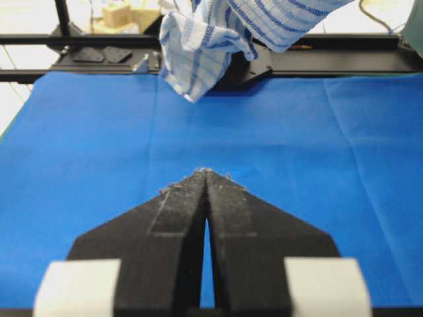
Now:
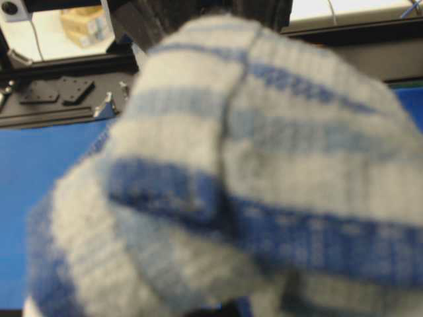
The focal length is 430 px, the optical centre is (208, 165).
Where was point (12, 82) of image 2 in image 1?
[67, 47]
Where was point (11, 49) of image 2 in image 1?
[71, 22]
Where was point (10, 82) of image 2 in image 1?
[66, 47]
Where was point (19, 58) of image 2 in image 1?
[76, 29]
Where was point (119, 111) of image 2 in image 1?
[151, 70]
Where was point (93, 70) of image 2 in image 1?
[131, 45]
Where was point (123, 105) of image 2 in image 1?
[154, 68]
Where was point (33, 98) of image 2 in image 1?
[84, 58]
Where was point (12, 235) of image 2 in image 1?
[70, 133]
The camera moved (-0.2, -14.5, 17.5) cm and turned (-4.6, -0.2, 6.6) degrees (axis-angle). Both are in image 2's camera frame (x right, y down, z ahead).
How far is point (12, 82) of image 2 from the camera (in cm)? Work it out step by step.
Same point in image 1: (67, 47)
Lens distortion: small
Without the rotation = (67, 47) rotated by (4.6, 0.2, -6.6) degrees = (50, 27)
Disparity in y = 27 - 82 = -55 px
Pixels from centre = 27 - 165 = -138 px
Depth = (focal length * move down - pixels from centre * move ahead) / disparity = (430 * (-14.5) - (-138) * 17.5) / (-55) = (-6235 - (-2415)) / (-55) = -3820 / (-55) = 69.5 cm
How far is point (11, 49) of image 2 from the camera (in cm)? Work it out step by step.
Same point in image 1: (71, 22)
Lens distortion: small
Without the rotation = (71, 22) rotated by (4.6, 0.2, -6.6) degrees = (51, 0)
Disparity in y = 0 - 49 = -49 px
Pixels from centre = 0 - 165 = -165 px
Depth = (focal length * move down - pixels from centre * move ahead) / disparity = (430 * (-14.5) - (-165) * 17.5) / (-49) = (-6235 - (-2887.5)) / (-49) = -3347.5 / (-49) = 68.3 cm
